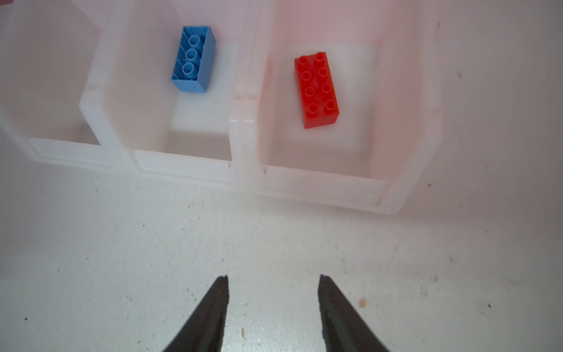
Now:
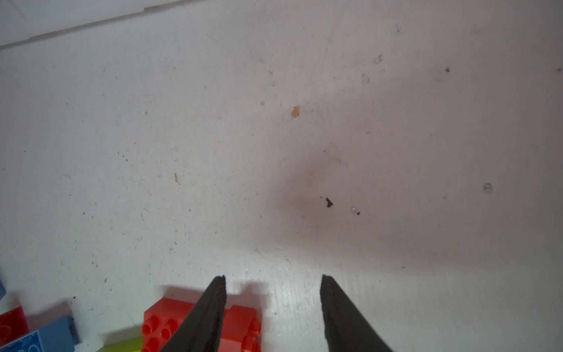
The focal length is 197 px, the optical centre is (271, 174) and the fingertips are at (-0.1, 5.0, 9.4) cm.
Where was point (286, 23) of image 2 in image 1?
[360, 222]
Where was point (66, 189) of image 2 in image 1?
[125, 311]
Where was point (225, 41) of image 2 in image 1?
[306, 220]
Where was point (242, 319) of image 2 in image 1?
out of view
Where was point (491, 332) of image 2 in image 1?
out of view
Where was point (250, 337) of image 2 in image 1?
out of view
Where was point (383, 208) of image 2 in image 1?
out of view
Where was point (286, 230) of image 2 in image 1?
out of view
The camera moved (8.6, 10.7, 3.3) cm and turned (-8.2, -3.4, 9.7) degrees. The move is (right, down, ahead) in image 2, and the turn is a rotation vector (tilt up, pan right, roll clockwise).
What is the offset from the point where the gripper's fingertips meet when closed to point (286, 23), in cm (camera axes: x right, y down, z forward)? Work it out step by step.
Match in image 1: (360, 222)
Lens distortion: small, but non-square pixels can throw off triangulation
Depth ≈ 14.9 cm
Right of the camera ≈ 1.2 cm
Down from the camera ≈ -10.7 cm
From the fingertips = (right, down, depth) − fingertips = (1.2, -10.7, 14.9) − (-0.1, 5.0, 9.4) = (1.3, -15.7, 5.5) cm
Would the fingertips close on that exact spot? no
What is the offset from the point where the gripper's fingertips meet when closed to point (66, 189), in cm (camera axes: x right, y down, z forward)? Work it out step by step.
Match in image 1: (125, 311)
Lens distortion: small
Corrected for the turn = (125, 311) rotated by (8.2, 3.4, -9.7) degrees = (173, 287)
Parallax in x = 173 − 66 = 107 px
Pixels from centre = 173 − 271 = -98 px
Depth = (focal length × move right − pixels from centre × move ahead) / parallax = (197 × 8.6 − (-98) × 3.3) / 107 = (1694.2 − (-323.4)) / 107 = 2017.6 / 107 = 18.9 cm
Right of the camera = (x − centre x) × depth / focal length = (66 − 271) × 18.9 / 197 = -19.7 cm
Down from the camera = (y − centre y) × depth / focal length = (189 − 174) × 18.9 / 197 = 1.4 cm
From the fingertips = (right, down, depth) − fingertips = (-19.7, 1.4, 18.9) − (-0.1, 5.0, 9.4) = (-19.6, -3.6, 9.5) cm
Would the fingertips close on that exact spot? no
